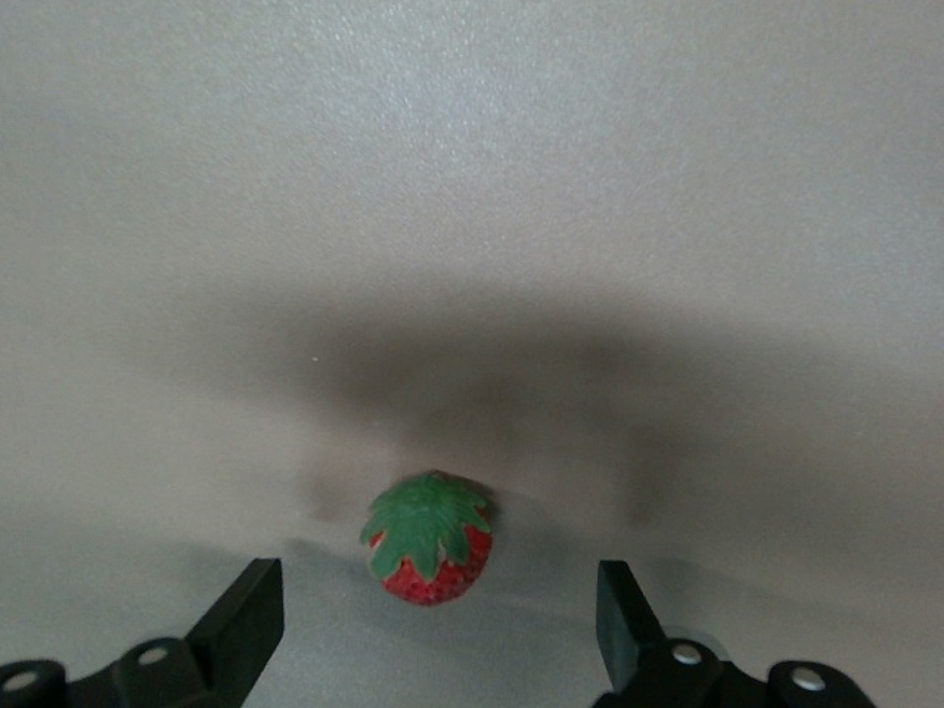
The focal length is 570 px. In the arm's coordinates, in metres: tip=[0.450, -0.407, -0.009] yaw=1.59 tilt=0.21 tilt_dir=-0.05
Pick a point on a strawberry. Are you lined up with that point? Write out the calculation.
Strawberry: pixel (428, 531)
Spot straight below the gripper: (440, 576)
Error right in the picture ≈ 0.000 m
Error up in the picture ≈ 0.028 m
Picture right, in the arm's axes = (cos(yaw), sin(yaw)) = (cos(1.59), sin(1.59)) = (-0.019, 1.000)
Picture up, in the arm's axes = (-sin(yaw), cos(yaw)) = (-1.000, -0.019)
Move = error right · picture right + error up · picture up = 0.000 · (-0.019, 1.000) + 0.028 · (-1.000, -0.019) = (-0.028, -0.001) m
Target = tip + move = (0.450, -0.407) + (-0.028, -0.001) = (0.422, -0.408) m
Length of the move = √((-0.028)² + (-0.001)²) = 0.028 m
Lined up (within 0.02 m)? 0.028 ≥ 0.02, so no
